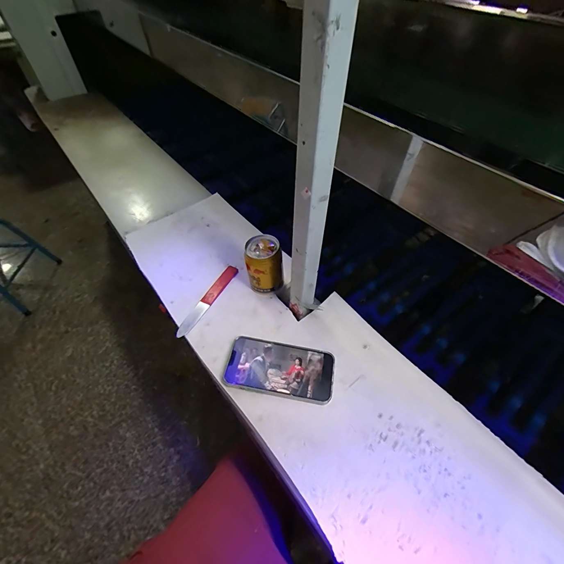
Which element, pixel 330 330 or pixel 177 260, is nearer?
pixel 330 330

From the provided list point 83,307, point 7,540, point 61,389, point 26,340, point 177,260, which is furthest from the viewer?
point 83,307

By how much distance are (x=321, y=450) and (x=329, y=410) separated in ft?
0.173

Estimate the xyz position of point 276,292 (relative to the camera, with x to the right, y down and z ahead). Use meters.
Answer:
(-0.011, 0.020, 0.560)

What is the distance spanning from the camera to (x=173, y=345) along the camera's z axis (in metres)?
1.301

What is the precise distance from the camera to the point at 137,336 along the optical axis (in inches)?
51.96

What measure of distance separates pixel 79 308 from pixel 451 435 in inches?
61.11

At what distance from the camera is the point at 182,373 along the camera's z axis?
1216 millimetres

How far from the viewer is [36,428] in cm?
110.5

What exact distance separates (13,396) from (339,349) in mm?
1348

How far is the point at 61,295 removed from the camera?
144.7cm

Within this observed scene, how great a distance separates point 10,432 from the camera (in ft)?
3.574

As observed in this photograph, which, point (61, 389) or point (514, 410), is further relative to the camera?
point (61, 389)

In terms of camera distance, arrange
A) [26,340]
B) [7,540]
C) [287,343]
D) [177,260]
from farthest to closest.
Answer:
[26,340]
[7,540]
[177,260]
[287,343]

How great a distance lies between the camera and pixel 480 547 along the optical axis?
346 mm

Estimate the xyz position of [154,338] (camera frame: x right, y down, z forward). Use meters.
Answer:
(-0.552, 0.243, 1.318)

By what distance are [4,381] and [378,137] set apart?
61.42 inches

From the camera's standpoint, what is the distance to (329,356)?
479 millimetres

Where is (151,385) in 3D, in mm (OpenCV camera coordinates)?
(-517, 410, 1205)

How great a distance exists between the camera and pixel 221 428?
1080 millimetres

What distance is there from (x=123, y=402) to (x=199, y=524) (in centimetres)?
85.6

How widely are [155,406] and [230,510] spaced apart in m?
0.790

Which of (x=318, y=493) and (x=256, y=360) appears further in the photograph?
(x=256, y=360)
